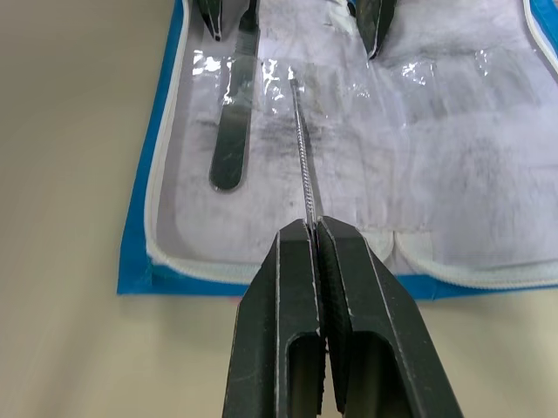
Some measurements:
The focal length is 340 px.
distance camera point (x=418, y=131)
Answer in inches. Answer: 5.3 inches
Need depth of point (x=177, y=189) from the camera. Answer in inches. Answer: 4.5 inches
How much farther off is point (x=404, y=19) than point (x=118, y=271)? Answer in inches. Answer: 2.3 inches
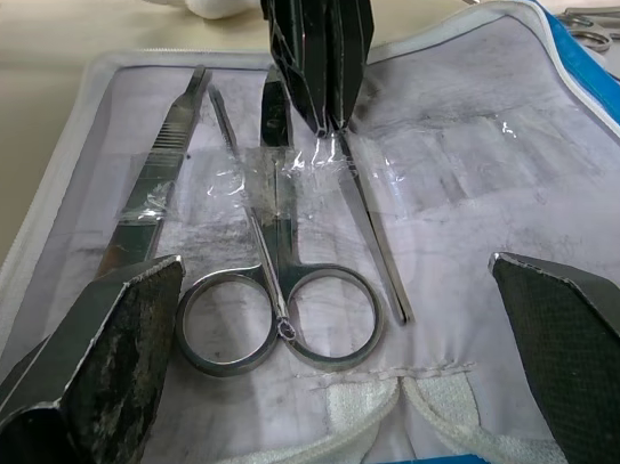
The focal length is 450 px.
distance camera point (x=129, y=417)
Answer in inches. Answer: 2.6 inches
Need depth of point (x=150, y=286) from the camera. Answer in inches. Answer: 3.0 inches
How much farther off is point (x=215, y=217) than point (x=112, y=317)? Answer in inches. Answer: 2.2 inches
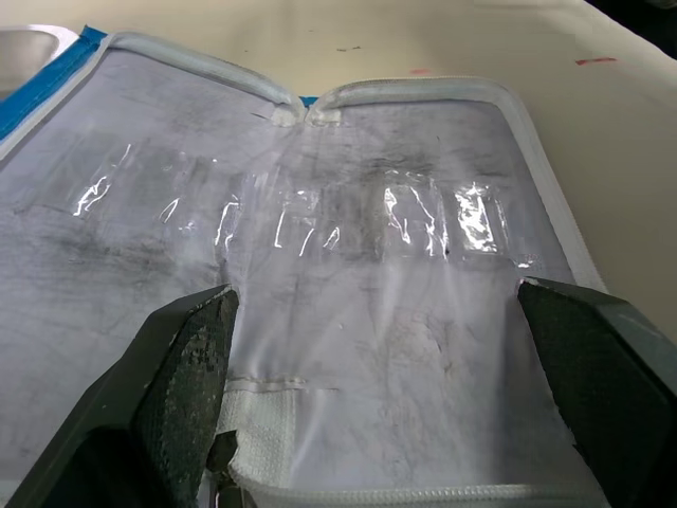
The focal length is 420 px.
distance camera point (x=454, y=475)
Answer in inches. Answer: 3.1 inches
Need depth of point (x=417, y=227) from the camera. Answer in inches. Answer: 4.6 inches
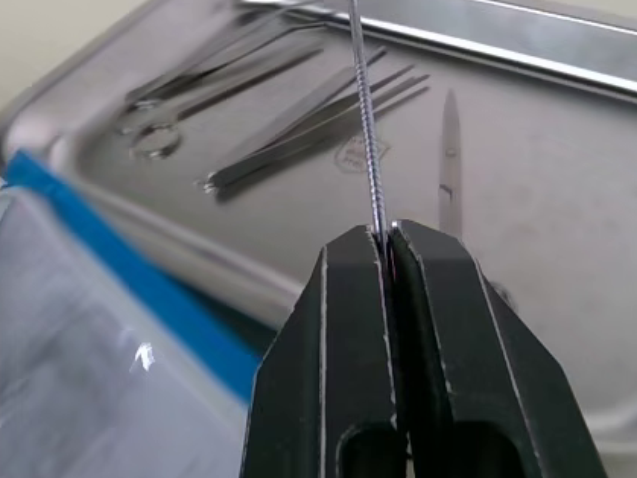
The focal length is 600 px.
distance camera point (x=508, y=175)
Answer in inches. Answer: 8.8 inches
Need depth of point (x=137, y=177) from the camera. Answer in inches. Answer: 9.3 inches
